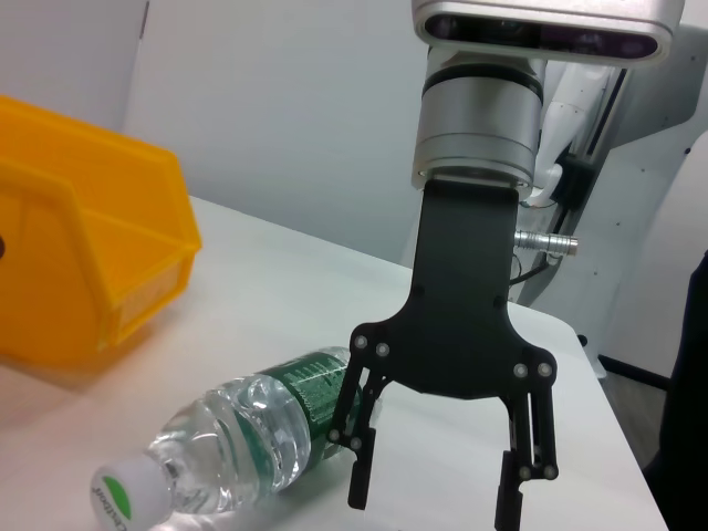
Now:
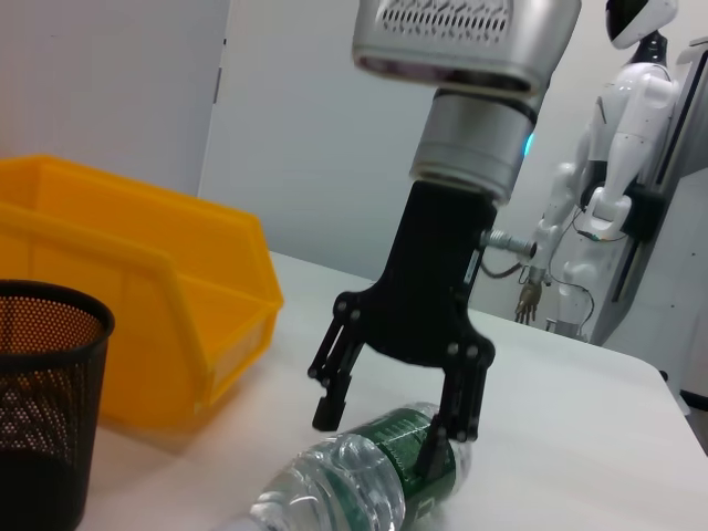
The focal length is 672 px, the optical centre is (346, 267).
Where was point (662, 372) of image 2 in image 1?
[580, 336]
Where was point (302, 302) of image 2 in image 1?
[227, 250]
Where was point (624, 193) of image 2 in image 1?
[556, 161]
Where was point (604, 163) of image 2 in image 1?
[540, 131]
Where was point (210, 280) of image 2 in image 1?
[124, 218]
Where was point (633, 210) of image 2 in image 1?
[563, 179]
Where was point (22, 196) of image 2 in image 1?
out of view
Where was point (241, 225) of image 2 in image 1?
[158, 161]
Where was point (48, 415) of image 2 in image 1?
out of view
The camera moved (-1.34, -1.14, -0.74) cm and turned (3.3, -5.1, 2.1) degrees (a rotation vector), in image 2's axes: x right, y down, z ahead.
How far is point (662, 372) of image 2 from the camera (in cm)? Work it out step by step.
Same point in image 1: (580, 336)
Lens distortion: small
With the camera's turn undone = (580, 336) rotated by (-3.3, 5.1, -2.1) degrees = (655, 368)
Shift in x = 655 - 662 = -7 px, too small to triangulate
Estimated depth: about 207.4 cm
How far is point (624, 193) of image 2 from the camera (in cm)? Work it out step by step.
Same point in image 1: (556, 161)
Lens distortion: small
With the camera's turn undone = (556, 161) rotated by (-3.3, 5.1, -2.1) degrees = (618, 189)
Shift in x = 618 - 624 = -6 px, too small to triangulate
Estimated depth: about 184.3 cm
